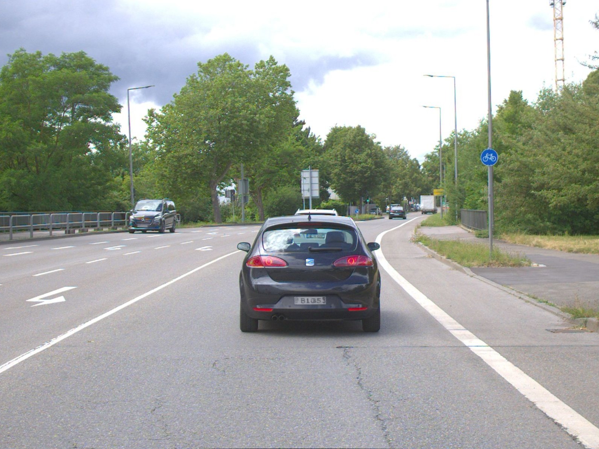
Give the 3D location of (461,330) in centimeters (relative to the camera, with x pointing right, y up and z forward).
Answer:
(206, -135, 1639)

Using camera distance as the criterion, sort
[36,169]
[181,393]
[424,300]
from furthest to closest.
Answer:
[36,169], [424,300], [181,393]

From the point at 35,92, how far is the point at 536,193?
36.9 metres

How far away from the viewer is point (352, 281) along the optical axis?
48.1 feet

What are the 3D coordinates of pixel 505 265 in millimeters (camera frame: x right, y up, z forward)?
(4875, -958, 30378)

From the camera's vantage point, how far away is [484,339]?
15.3 meters

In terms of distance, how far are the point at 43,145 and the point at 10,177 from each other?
13.4 feet

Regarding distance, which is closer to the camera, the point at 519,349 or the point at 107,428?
the point at 107,428

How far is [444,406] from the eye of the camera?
10068mm

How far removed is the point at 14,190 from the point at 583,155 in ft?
134

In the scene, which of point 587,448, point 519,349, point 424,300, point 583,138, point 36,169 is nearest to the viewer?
point 587,448

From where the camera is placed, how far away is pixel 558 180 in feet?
151

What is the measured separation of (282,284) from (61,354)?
2.75 metres

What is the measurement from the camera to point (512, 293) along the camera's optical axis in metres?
23.1

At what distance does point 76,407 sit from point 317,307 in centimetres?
515

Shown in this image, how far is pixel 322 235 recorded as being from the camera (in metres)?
17.2

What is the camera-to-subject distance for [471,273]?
98.5 feet

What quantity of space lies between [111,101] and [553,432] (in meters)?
72.0

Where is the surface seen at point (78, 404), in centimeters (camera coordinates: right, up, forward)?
(-173, -141, 1008)

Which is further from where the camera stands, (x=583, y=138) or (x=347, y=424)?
(x=583, y=138)

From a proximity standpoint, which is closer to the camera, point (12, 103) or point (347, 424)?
point (347, 424)

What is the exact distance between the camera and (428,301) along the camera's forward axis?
70.3ft

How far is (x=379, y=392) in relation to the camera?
10.8m
